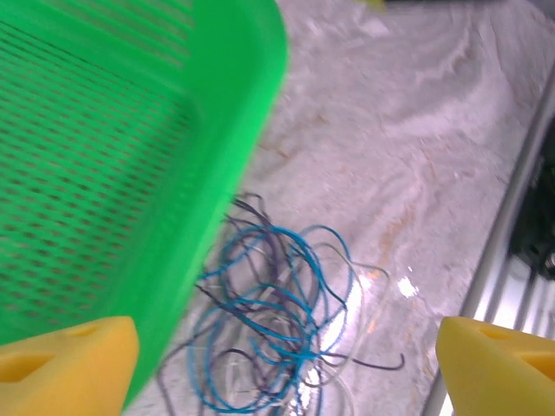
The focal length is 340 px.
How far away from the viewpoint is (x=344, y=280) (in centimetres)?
25.8

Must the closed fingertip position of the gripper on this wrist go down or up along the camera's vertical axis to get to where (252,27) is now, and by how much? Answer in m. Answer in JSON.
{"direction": "up", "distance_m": 0.133}

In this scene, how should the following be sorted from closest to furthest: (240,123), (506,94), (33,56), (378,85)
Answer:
1. (240,123)
2. (33,56)
3. (378,85)
4. (506,94)

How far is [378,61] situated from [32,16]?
0.289 meters

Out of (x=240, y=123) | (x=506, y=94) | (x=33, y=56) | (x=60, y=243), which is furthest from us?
(x=506, y=94)

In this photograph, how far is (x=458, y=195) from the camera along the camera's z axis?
314 millimetres

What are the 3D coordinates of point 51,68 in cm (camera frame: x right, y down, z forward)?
(-16.1, -9.8, 23.5)

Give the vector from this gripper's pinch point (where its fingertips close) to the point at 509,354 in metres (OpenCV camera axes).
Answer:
(0.045, -0.005, -0.025)

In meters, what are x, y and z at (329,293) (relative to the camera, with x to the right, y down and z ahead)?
(0.036, 0.063, 0.252)

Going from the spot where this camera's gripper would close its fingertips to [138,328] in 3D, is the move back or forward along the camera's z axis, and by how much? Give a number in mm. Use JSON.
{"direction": "forward", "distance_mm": 32}

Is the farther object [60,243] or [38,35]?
[38,35]

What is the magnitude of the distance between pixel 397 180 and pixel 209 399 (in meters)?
0.224

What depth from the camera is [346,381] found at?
237 mm

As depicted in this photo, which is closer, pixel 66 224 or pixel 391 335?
pixel 66 224

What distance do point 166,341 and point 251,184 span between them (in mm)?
150

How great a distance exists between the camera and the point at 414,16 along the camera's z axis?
0.369 m

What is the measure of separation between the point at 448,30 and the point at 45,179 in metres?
0.418

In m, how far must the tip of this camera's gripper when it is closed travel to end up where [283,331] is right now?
0.150

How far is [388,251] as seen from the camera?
27.6 cm

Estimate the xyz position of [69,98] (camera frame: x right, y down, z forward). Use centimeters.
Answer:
(-14.7, -7.6, 23.3)

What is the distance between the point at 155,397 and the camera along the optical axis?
20.2 cm

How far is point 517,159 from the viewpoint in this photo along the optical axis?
13.83 inches

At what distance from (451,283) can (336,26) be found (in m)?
0.262

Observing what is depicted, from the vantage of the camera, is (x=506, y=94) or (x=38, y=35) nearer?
(x=38, y=35)

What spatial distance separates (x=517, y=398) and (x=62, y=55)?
0.304 meters

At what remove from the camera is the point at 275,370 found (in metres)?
0.224

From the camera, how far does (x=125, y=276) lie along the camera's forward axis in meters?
0.214
